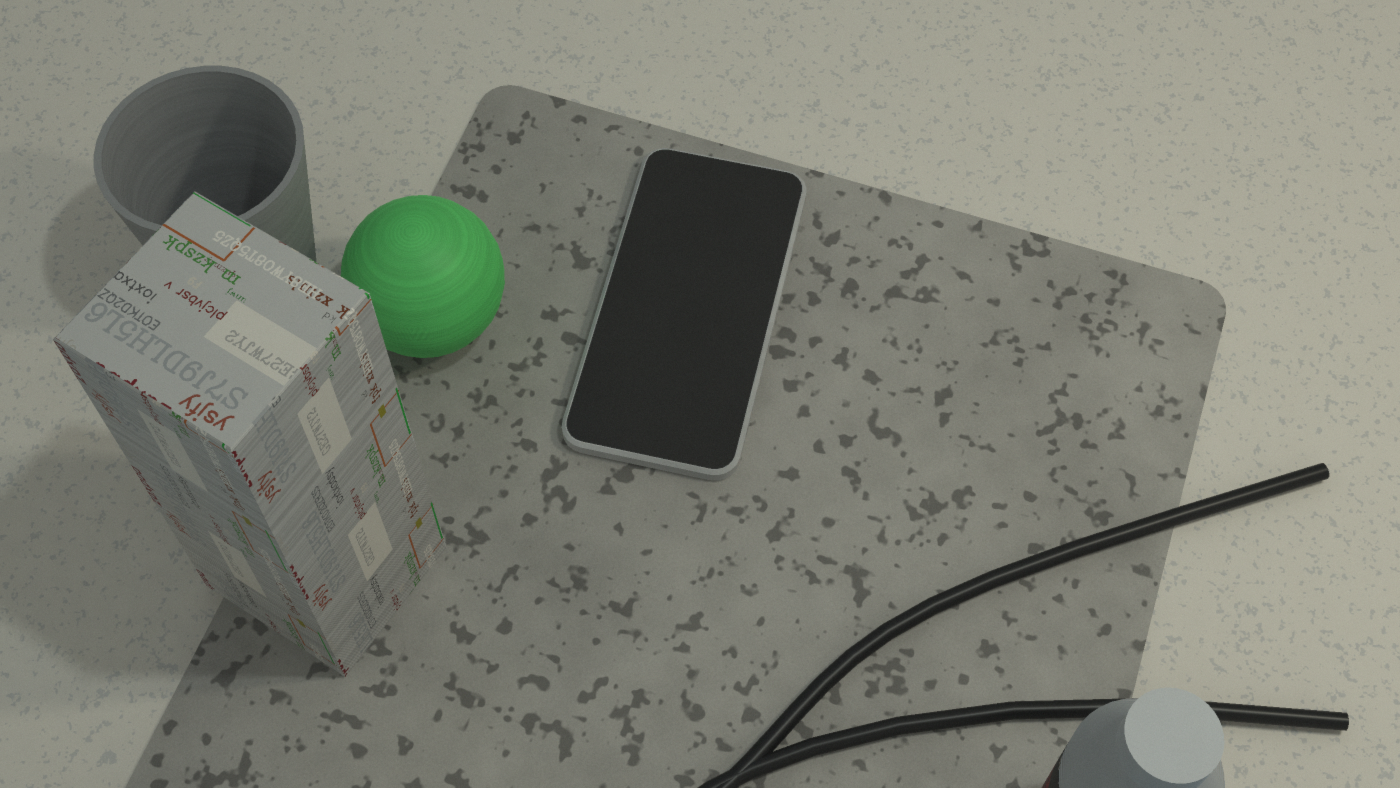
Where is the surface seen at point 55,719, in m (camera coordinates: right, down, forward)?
(-0.245, 0.124, 0.676)

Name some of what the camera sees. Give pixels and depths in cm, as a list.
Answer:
- cup [208, 153]: 74.2 cm
- phone [686, 315]: 75.1 cm

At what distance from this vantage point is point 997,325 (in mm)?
759

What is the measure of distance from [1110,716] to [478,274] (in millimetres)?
301

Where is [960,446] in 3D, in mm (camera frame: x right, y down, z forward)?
(107, 22, 731)

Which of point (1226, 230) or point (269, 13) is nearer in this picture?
point (1226, 230)

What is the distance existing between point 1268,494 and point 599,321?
28.2 cm

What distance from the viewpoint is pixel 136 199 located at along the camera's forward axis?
717 mm

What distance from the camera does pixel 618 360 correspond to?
74.1 cm

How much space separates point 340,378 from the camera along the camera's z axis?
55.3 cm

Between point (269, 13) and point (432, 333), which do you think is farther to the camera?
point (269, 13)

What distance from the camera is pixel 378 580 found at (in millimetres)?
663

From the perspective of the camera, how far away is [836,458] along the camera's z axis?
728 millimetres

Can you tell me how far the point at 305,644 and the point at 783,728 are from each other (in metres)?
0.18

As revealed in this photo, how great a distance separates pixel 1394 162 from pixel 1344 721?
274mm

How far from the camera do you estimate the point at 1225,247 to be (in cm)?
78.0

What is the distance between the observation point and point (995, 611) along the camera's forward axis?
2.283 ft
